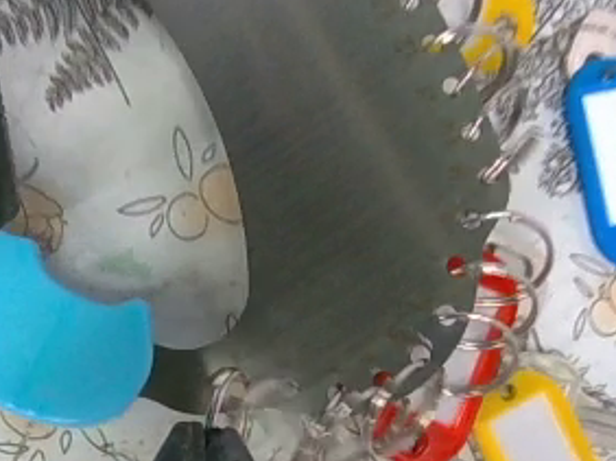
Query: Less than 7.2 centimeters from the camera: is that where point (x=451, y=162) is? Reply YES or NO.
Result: NO
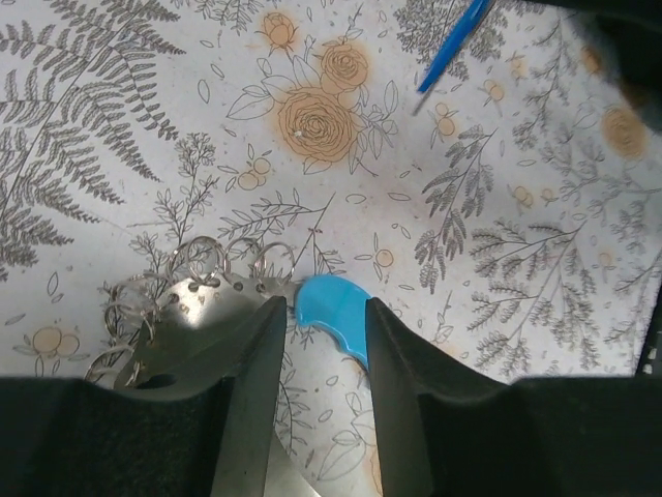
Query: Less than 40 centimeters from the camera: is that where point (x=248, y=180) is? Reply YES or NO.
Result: YES
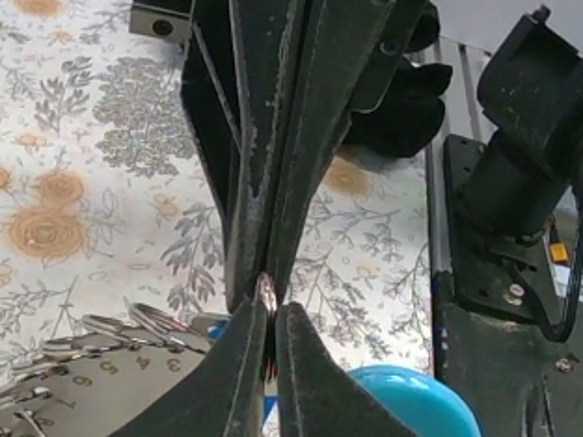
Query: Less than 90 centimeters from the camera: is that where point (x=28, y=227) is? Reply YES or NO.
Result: YES
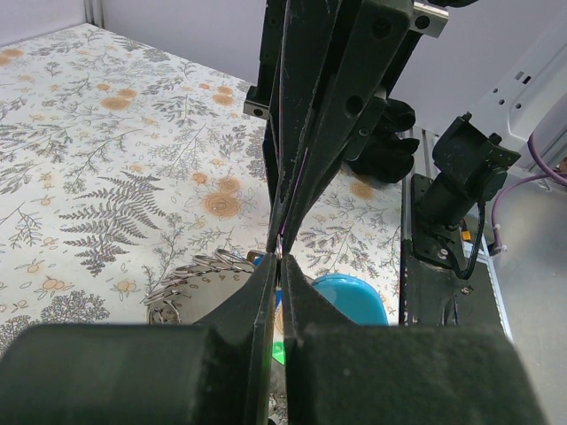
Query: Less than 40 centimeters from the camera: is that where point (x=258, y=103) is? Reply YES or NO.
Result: YES
